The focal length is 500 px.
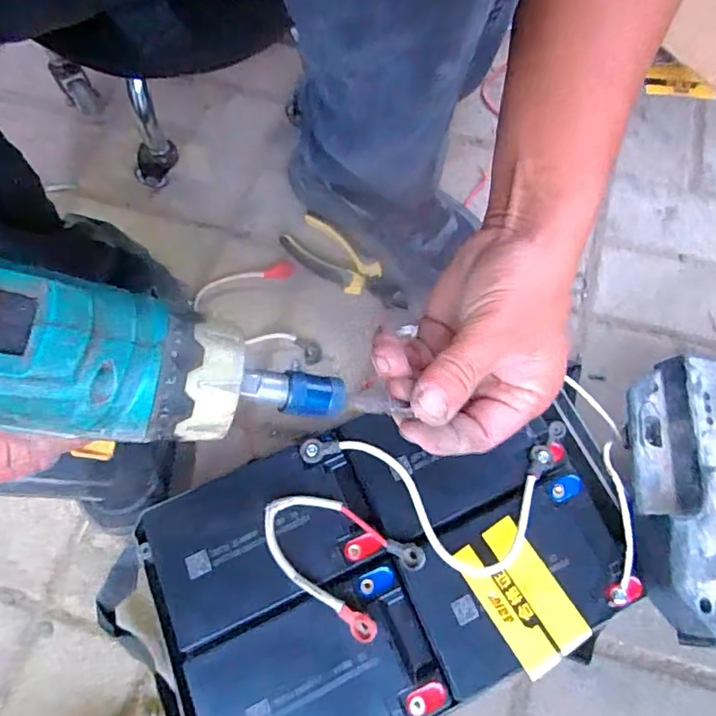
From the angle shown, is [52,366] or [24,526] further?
[24,526]

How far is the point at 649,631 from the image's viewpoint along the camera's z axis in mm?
410

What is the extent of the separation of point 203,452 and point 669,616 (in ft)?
1.297

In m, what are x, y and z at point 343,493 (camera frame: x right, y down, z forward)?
(-0.010, 0.099, 0.367)

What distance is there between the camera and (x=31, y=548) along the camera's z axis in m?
0.455

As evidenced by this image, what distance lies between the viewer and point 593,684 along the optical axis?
40.3cm

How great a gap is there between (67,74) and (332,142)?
1.386 ft

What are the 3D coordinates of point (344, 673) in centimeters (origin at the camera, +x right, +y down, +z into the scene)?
(-0.8, 20.3, 32.3)

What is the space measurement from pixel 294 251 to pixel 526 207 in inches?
13.02

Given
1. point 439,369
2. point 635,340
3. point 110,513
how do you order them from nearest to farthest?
point 439,369 < point 110,513 < point 635,340

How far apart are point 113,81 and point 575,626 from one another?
0.742m

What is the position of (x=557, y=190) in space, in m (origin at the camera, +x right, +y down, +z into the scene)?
(0.099, -0.083, 0.247)

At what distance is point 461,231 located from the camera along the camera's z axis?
19.60 inches

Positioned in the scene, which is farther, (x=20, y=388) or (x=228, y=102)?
(x=228, y=102)

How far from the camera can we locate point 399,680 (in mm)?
321

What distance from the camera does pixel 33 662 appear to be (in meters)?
0.425

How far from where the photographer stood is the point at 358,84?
0.973 ft

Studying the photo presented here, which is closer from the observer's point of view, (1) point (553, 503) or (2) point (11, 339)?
(2) point (11, 339)

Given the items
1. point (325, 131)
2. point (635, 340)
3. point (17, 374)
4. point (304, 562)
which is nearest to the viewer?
point (17, 374)

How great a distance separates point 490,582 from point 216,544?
191 mm

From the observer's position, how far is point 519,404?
23.6 cm

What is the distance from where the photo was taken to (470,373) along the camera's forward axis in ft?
0.734

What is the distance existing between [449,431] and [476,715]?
313 mm
